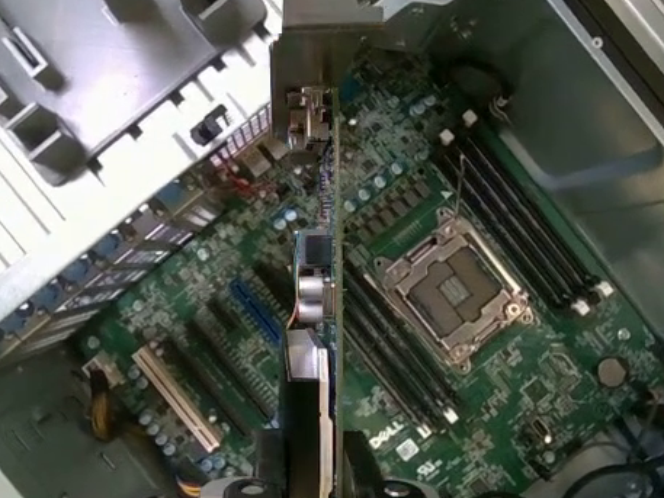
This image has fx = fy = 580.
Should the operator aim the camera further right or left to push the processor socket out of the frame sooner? left
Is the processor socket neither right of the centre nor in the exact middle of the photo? no
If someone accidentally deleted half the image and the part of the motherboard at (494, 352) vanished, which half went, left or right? right
